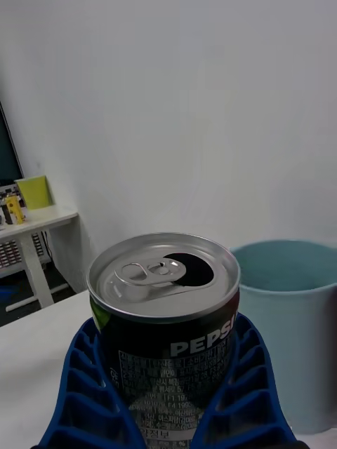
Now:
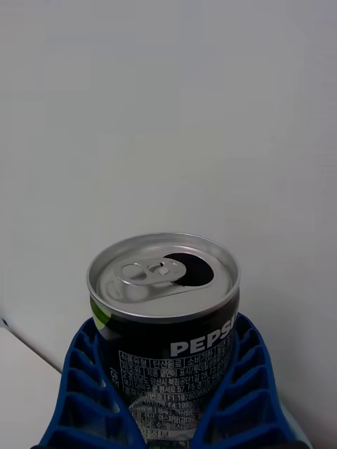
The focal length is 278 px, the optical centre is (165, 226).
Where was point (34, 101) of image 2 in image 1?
[202, 108]
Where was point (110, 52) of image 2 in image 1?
[251, 80]
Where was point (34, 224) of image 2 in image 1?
[187, 183]
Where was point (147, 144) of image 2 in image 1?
[268, 122]
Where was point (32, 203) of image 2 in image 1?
[189, 169]
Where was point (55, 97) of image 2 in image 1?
[216, 104]
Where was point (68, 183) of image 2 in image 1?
[217, 151]
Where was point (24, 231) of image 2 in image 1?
[178, 190]
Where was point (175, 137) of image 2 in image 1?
[283, 117]
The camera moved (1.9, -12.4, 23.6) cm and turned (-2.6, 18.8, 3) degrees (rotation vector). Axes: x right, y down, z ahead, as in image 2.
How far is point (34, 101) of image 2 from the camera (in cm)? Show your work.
Match in image 1: (202, 108)
Lens distortion: small
Corrected for the turn = (202, 108) rotated by (2.6, -18.8, -3) degrees = (103, 91)
Disparity in x = 103 - 34 = 69 px
Pixels from centre = 103 - 165 = -62 px
Depth = (focal length × move right - pixels from centre × move ahead) / disparity = (278 × 1.9 - (-62) × 23.6) / 69 = (528.2 - (-1463.2)) / 69 = 1991.4 / 69 = 28.9 cm
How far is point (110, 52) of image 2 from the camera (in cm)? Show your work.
Match in image 1: (251, 80)
Lens distortion: too large to triangulate
Estimated depth ≈ 20.2 cm
